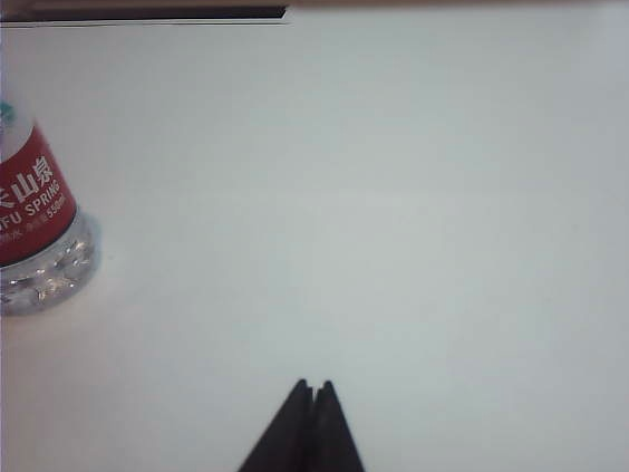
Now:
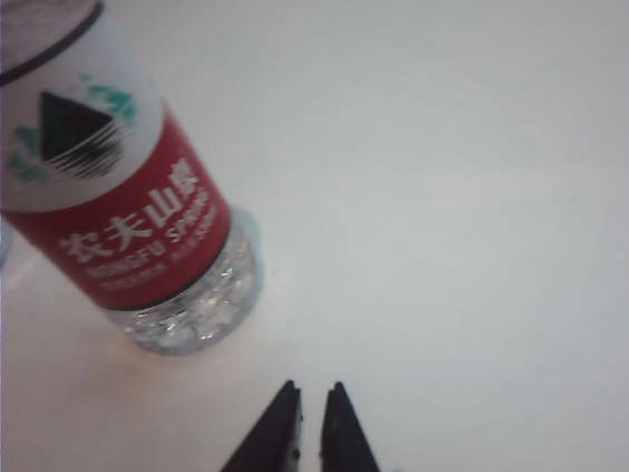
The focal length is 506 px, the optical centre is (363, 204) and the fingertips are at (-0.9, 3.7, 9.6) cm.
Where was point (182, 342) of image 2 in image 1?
[25, 302]
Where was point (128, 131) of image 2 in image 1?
[8, 129]
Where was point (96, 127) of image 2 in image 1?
out of view
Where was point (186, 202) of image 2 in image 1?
[43, 187]
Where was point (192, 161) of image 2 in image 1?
[50, 160]
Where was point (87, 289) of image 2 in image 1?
out of view
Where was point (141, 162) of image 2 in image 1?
[13, 152]
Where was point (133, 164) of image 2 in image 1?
[8, 153]
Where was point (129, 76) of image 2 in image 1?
[13, 94]
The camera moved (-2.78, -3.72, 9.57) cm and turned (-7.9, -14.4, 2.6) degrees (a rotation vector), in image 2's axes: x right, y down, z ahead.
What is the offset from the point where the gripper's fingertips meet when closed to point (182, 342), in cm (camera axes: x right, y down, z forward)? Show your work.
Match in image 1: (25, 302)
Lens distortion: small
With the camera's turn undone = (25, 302) rotated by (7.9, 14.4, -2.6) degrees = (192, 234)
Parallax in y = 234 - 342 = -108 px
Pixels from centre = 234 - 204 = 30 px
Depth = (focal length * move down - pixels from centre * move ahead) / parallax = (506 * (-3.72) - 30 * 9.57) / (-108) = (-1882.32 - 287.1) / (-108) = -2169.42 / (-108) = 20.1 cm
Right of the camera = (x - centre x) * depth / focal length = (182 - 363) * 20.1 / 506 = -7.2 cm
Down from the camera = (y - centre y) * depth / focal length = (342 - 204) * 20.1 / 506 = 5.5 cm
From the fingertips = (right, down, depth) - fingertips = (-7.2, 5.5, 20.1) - (-0.9, 3.7, 9.6) = (-6.3, 1.8, 10.5) cm
Between the fingers? no
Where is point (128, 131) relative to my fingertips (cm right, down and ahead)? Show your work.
Match in image 1: (8, 129)
Lens distortion: small
With the camera's turn undone = (8, 129) rotated by (7.9, 14.4, -2.6) degrees = (162, 82)
Parallax in y = 82 - 131 = -49 px
Pixels from centre = 82 - 204 = -122 px
Depth = (focal length * move down - pixels from centre * move ahead) / parallax = (506 * (-3.72) - (-122) * 9.57) / (-49) = (-1882.32 - (-1167.54)) / (-49) = -714.78 / (-49) = 14.6 cm
Right of the camera = (x - centre x) * depth / focal length = (128 - 363) * 14.6 / 506 = -6.8 cm
Down from the camera = (y - centre y) * depth / focal length = (131 - 204) * 14.6 / 506 = -2.1 cm
From the fingertips = (right, down, depth) - fingertips = (-6.8, -2.1, 14.6) - (-0.9, 3.7, 9.6) = (-5.9, -5.8, 5.0) cm
Between the fingers? no
